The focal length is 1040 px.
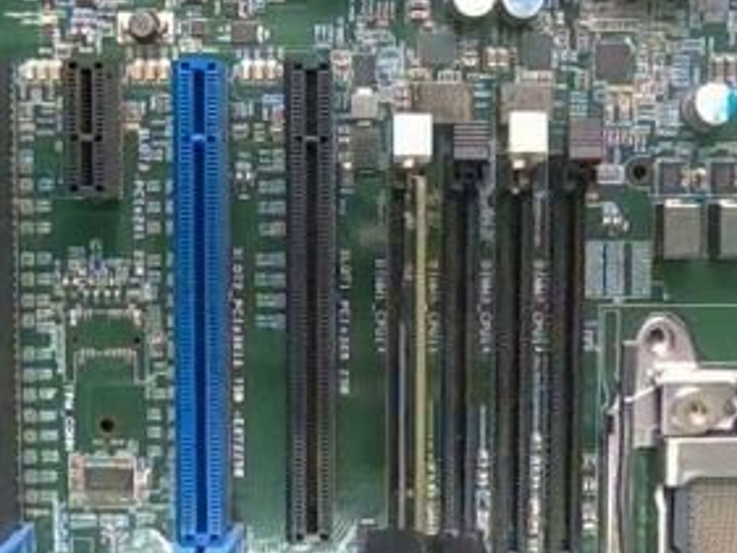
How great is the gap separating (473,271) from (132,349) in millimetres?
68

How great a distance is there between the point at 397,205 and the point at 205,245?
3.7 cm

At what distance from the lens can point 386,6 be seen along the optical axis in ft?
0.641

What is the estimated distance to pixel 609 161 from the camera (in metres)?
0.199

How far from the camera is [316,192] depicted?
19.5 cm

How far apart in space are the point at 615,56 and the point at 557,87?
0.041 feet

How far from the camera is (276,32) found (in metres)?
0.196

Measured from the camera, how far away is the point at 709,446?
200 mm

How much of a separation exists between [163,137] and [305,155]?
0.029 meters

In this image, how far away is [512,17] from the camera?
7.43 inches

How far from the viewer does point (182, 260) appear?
0.195 meters

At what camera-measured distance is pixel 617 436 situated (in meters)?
0.203

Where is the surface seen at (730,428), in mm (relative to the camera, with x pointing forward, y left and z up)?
(202, -70, -29)

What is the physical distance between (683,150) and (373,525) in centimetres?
9.4

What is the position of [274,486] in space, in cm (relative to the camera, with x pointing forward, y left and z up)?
(20.4, 1.8, -4.1)

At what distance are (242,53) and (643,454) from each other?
0.110 meters

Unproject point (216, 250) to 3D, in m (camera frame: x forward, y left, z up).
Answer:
(0.195, 0.029, 0.005)

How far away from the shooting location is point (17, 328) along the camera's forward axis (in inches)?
7.89
